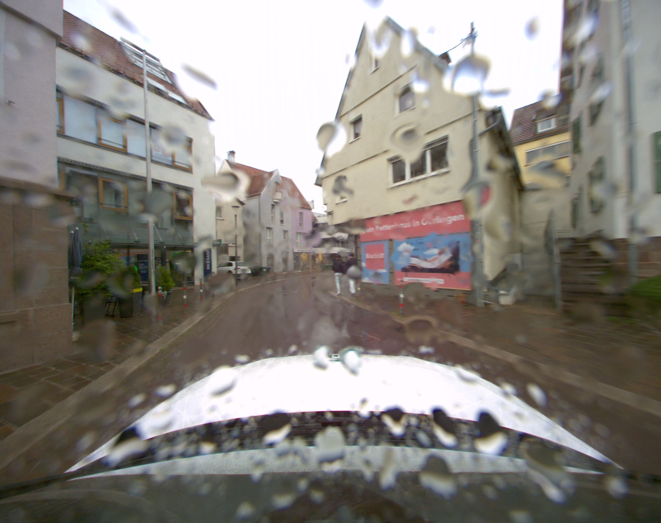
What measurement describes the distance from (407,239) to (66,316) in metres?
9.17

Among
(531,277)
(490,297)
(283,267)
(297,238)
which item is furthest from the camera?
(297,238)

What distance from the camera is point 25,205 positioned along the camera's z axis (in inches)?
142

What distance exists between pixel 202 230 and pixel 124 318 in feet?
34.9

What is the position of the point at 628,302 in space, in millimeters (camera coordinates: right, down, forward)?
(6018, 869, 5066)

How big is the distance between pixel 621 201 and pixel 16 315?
11459 millimetres

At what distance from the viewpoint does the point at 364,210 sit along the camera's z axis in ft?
36.0

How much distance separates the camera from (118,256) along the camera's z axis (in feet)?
19.4

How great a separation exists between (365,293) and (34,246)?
960 cm

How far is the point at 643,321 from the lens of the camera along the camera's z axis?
4.60 metres

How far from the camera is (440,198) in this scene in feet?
27.5

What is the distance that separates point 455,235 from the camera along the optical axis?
8148 millimetres

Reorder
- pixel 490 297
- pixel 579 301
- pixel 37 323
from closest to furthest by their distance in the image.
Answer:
pixel 37 323
pixel 579 301
pixel 490 297

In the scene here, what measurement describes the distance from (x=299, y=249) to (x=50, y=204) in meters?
31.2

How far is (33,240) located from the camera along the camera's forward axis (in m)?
3.68

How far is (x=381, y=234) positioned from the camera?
10.4 metres

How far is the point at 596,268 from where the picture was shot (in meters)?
6.23

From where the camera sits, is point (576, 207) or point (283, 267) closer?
point (576, 207)

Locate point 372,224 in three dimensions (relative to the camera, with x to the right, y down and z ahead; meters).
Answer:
(1.63, -1.54, 10.77)

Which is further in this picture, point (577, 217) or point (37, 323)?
point (577, 217)

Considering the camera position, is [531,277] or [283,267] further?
[283,267]

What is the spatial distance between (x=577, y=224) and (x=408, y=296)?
27.2 feet

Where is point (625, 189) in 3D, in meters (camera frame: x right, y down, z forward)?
(6.59, -1.57, 5.62)
